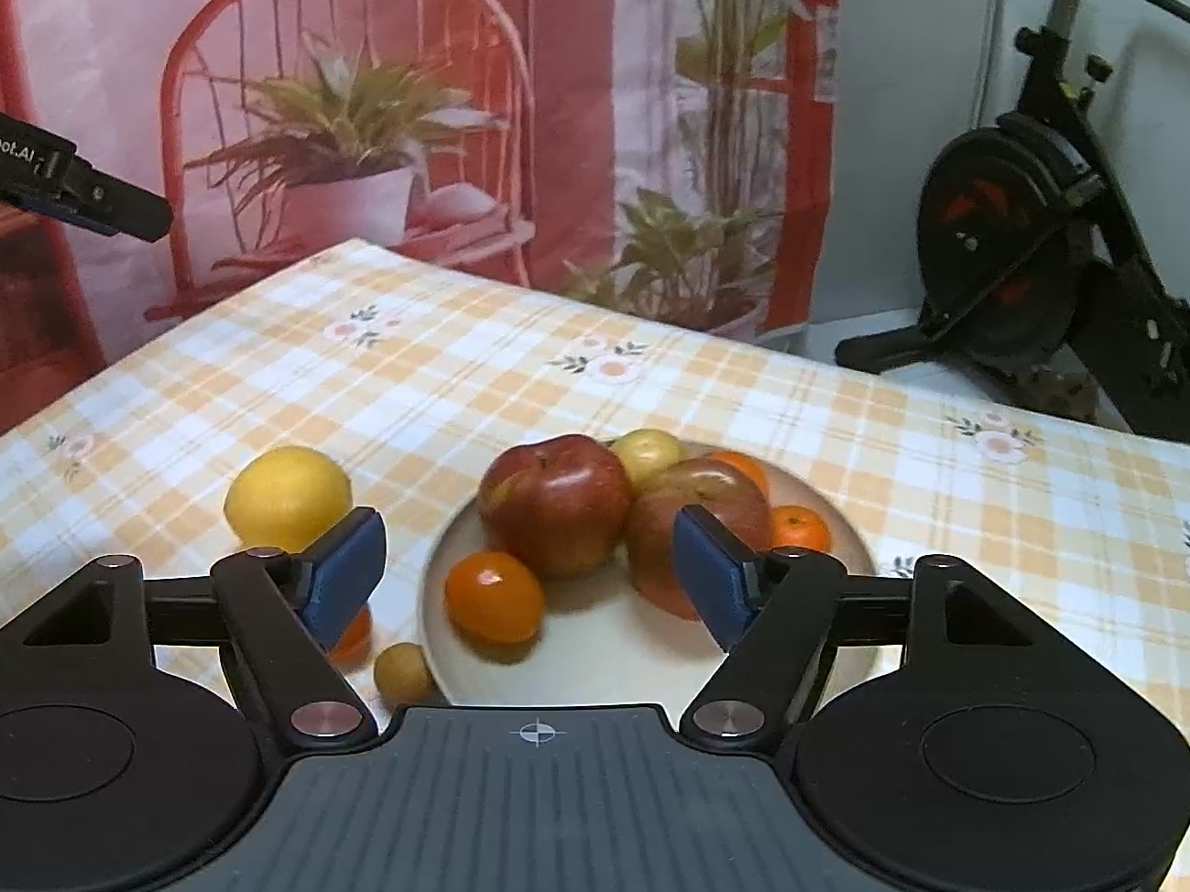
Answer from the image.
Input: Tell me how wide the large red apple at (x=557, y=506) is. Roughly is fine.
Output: 6 centimeters
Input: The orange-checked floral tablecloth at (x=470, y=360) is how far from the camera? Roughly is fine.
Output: 48 centimeters
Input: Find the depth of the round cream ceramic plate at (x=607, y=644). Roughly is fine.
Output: 27 centimeters
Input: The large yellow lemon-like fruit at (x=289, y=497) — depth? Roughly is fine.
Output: 30 centimeters
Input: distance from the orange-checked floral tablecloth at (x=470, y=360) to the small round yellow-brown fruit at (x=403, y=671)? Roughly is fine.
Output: 27 centimeters
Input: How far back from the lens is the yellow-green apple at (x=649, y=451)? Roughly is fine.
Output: 31 centimeters
